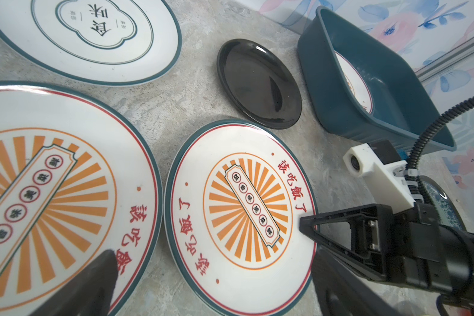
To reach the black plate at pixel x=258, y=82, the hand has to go right.
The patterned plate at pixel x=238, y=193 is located 13.1 cm from the end effector's fingertips.
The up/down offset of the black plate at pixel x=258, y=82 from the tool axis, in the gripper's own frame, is 2.2 cm up.
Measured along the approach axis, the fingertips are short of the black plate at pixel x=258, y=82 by 25.9 cm.
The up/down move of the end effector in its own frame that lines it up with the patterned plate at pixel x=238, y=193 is 6.1 cm down.
